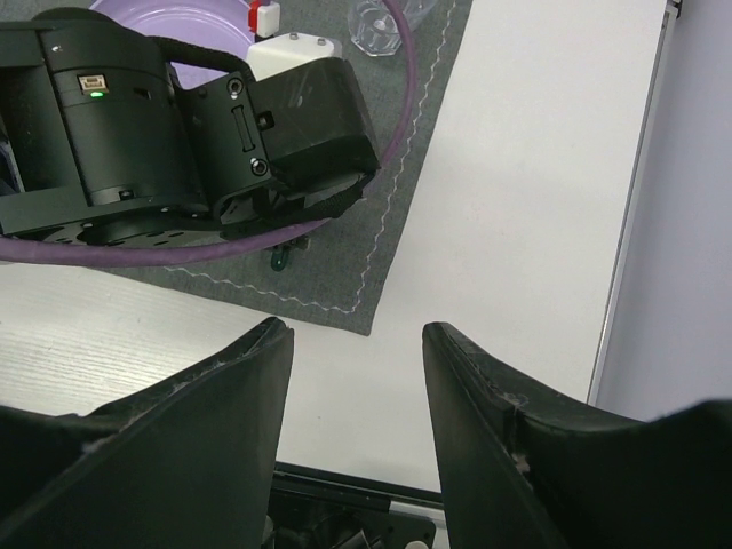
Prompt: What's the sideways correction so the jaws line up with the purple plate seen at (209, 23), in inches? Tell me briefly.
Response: Close to 6.0 in to the left.

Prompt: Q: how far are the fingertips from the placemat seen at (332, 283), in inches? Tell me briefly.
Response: About 12.1 in straight-line.

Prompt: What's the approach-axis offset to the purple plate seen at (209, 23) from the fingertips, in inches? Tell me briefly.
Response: Estimated 15.4 in.

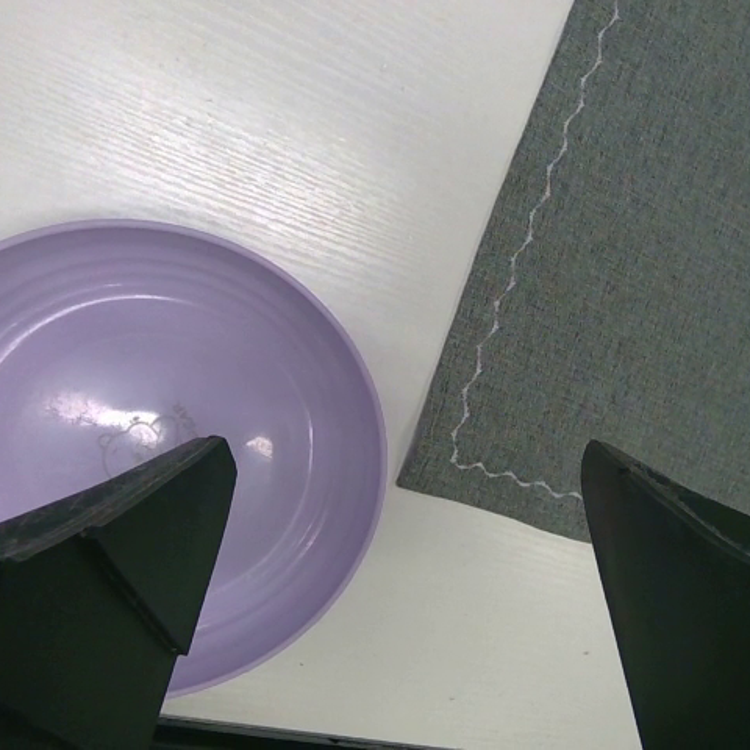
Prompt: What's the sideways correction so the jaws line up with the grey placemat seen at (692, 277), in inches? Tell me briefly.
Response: Close to 5.8 in to the right.

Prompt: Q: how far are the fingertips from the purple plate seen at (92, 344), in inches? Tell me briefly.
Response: About 6.6 in straight-line.

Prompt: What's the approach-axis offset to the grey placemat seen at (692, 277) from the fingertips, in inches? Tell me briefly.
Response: Estimated 6.7 in.

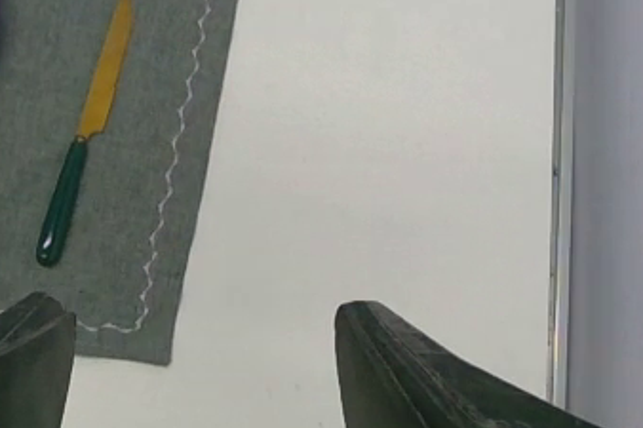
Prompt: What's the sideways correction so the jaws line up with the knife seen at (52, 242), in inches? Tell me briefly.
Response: Close to 3.9 in to the left.

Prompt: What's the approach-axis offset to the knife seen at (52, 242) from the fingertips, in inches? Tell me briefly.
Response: Estimated 8.1 in.

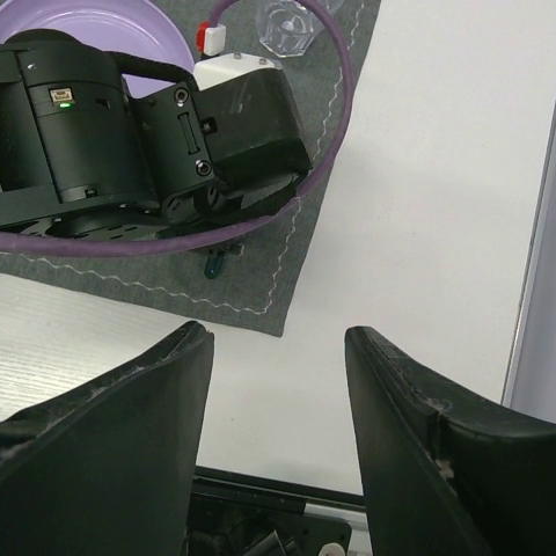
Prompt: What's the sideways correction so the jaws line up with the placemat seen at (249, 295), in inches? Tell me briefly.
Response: Close to 1.3 in to the left.

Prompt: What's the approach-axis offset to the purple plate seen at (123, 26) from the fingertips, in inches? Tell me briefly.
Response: Estimated 15.6 in.

